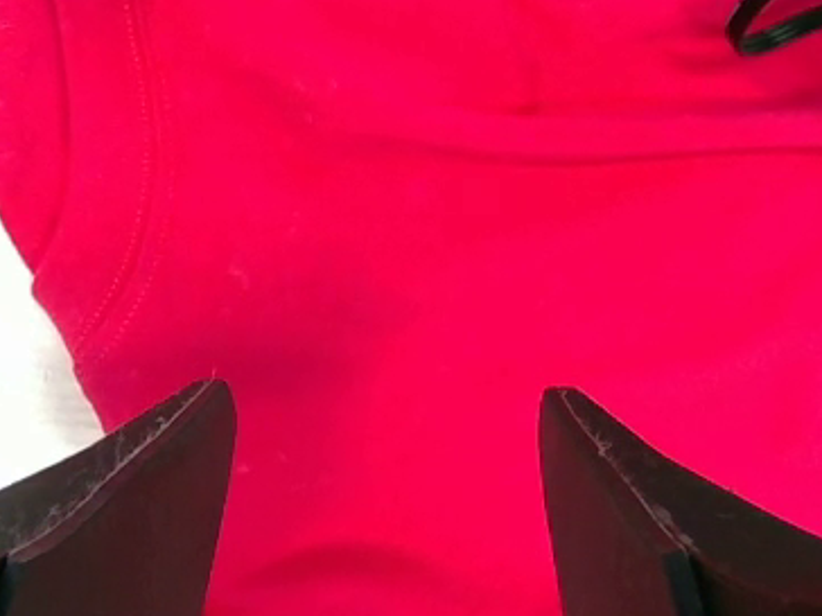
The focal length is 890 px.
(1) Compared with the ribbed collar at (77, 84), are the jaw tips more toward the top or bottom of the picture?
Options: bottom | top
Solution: bottom
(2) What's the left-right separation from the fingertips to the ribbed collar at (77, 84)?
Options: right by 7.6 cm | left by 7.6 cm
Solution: left by 7.6 cm
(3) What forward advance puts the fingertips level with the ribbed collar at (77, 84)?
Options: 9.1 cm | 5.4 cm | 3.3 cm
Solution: 9.1 cm
